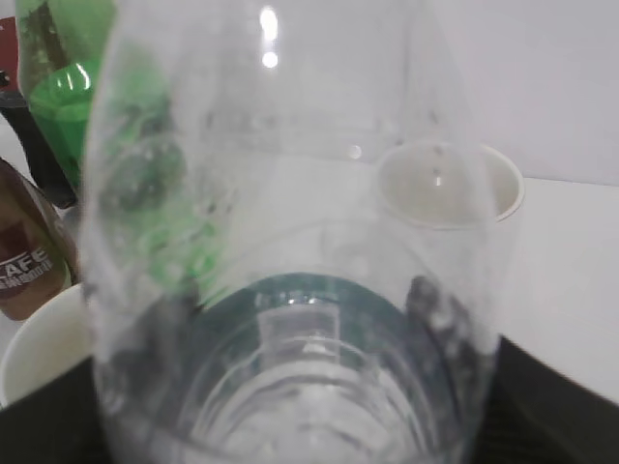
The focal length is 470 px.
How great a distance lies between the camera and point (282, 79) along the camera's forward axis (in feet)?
1.121

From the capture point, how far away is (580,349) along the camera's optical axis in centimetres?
27.0

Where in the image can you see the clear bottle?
(290, 252)

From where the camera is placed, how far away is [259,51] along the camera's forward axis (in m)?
0.338

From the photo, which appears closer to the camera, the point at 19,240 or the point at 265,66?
the point at 19,240

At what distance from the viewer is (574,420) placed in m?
0.062

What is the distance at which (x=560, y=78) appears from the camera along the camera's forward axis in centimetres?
32.1

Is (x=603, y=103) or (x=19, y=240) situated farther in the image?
(x=603, y=103)

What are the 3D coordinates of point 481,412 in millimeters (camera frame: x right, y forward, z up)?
(27, 77, -32)

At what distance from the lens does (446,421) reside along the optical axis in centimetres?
9.6

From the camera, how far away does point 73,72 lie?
8.13 inches

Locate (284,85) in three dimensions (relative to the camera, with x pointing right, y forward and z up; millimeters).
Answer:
(-19, 343, 93)

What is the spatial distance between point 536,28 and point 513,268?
0.154 meters

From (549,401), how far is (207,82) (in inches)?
12.77

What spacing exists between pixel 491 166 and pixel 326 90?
131 millimetres

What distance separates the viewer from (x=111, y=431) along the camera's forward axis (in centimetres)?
7.1

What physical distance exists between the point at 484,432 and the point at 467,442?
11 millimetres

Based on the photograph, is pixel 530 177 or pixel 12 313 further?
pixel 530 177
